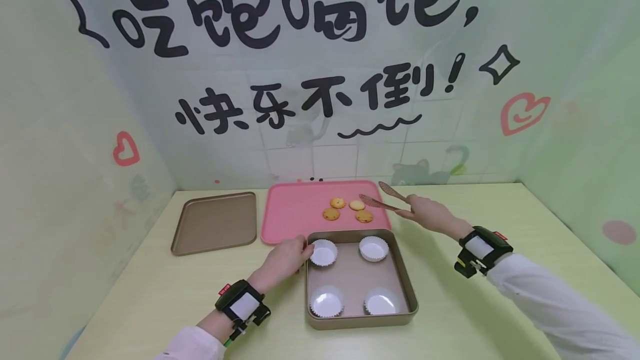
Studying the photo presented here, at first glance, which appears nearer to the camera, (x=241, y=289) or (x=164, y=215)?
(x=241, y=289)

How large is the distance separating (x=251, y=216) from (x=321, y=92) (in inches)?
14.65

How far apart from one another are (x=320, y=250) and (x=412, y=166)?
1.225 ft

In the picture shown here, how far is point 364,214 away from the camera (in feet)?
2.070

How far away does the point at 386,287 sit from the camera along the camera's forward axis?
46.7cm

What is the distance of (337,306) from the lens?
0.440 m

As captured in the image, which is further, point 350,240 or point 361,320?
point 350,240

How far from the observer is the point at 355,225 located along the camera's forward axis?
59.5 cm

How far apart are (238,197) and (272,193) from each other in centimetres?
9.2

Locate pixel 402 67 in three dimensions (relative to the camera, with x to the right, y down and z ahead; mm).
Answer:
(162, -254, 508)

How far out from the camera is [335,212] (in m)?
0.635

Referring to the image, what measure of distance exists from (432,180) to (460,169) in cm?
7.9

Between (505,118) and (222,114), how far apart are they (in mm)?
666

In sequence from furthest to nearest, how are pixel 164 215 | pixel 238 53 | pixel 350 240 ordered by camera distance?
pixel 164 215 → pixel 350 240 → pixel 238 53

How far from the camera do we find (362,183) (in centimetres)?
71.3

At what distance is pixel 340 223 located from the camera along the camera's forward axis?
603 millimetres

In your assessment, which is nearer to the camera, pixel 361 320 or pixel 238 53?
pixel 361 320

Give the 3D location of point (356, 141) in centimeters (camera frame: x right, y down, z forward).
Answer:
(8.4, -10.8, 64.0)

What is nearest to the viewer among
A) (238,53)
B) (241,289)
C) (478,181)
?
(241,289)

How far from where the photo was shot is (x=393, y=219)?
0.614m

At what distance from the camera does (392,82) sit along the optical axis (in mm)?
525

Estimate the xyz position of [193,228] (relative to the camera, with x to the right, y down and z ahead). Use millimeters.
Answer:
(-313, 130, 594)

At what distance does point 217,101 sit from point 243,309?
45.2 centimetres
